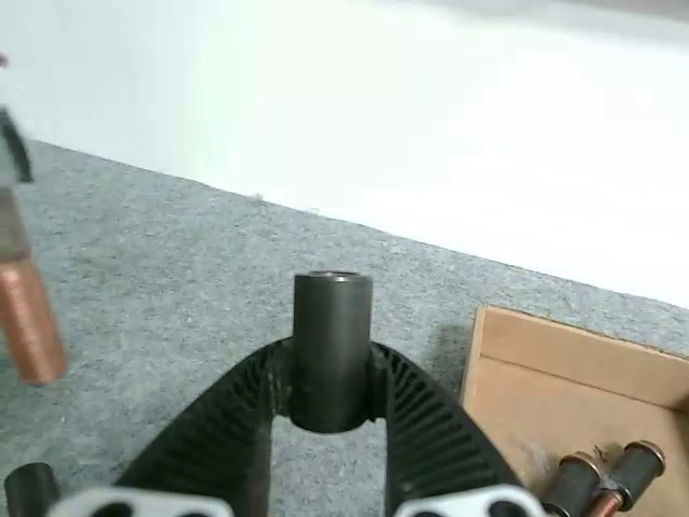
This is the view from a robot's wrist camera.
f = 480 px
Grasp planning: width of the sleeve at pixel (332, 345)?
2.0 cm
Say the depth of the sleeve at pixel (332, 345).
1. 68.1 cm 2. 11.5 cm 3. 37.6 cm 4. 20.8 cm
2
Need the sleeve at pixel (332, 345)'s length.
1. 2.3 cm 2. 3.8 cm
2
